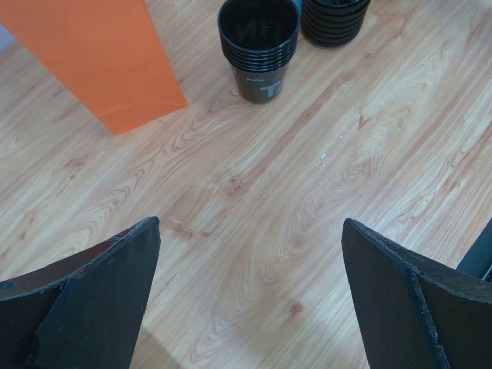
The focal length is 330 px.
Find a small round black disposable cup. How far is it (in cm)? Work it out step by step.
Pixel: (257, 22)
Edges: (223, 51), (294, 51)
Size in the image = 294 - 223 = 71 px
Physical size ≈ 8.2 cm
Depth = focal length * physical size / size in the image = 330 * 8.2 / 71 = 38.1 cm
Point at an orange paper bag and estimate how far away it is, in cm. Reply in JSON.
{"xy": [90, 37], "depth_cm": 31.3}
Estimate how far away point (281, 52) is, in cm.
36.5
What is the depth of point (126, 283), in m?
0.109
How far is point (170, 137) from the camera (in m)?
0.465
